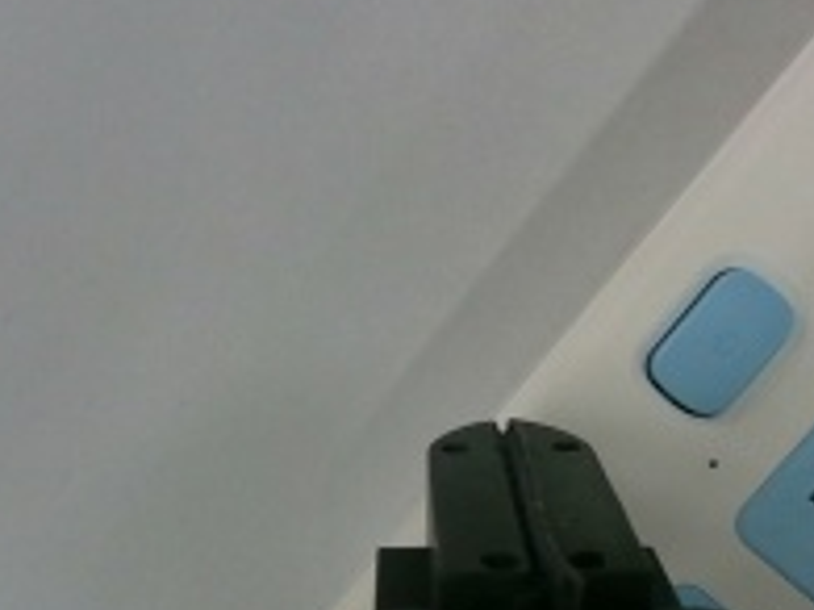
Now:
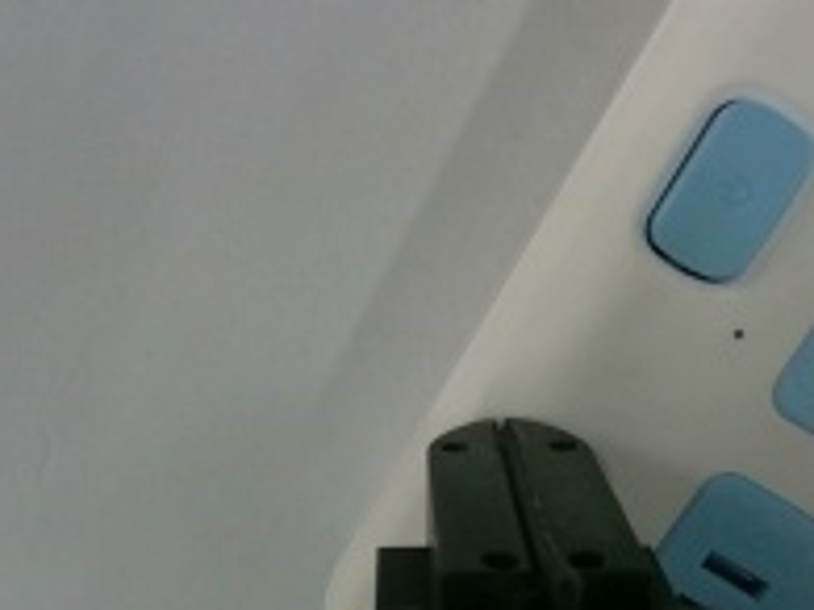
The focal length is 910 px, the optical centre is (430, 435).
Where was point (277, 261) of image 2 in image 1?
[317, 341]
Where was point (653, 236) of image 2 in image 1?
[651, 370]
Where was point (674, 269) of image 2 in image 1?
[666, 400]
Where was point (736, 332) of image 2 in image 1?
[711, 462]
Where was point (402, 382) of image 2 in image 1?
[409, 466]
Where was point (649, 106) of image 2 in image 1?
[663, 263]
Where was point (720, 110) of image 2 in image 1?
[720, 275]
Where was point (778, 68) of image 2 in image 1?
[772, 250]
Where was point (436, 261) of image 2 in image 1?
[457, 364]
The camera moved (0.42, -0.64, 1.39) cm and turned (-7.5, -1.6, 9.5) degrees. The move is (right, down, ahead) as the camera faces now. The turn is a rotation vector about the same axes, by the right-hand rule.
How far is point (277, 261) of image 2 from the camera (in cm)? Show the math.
Same point in image 1: (317, 341)
Lens distortion: small
With the camera's turn undone = (317, 341) rotated by (7.5, 1.6, -9.5) degrees = (316, 238)
Disparity in x = 316 - 277 = 39 px
Pixels from centre = 316 - 430 = -114 px
Depth = (focal length * move right - pixels from centre * move ahead) / disparity = (910 * 0.42 - (-114) * 1.39) / 39 = (382.2 - (-158.46)) / 39 = 540.66 / 39 = 13.9 cm
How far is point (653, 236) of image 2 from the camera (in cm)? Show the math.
Same point in image 1: (651, 370)
Lens distortion: small
With the camera's turn undone = (651, 370) rotated by (7.5, 1.6, -9.5) degrees = (659, 209)
Disparity in y = 209 - 236 = -27 px
Pixels from centre = 209 - 435 = -226 px
Depth = (focal length * move down - pixels from centre * move ahead) / disparity = (910 * (-0.64) - (-226) * 1.39) / (-27) = (-582.4 - (-314.14)) / (-27) = -268.26 / (-27) = 9.9 cm
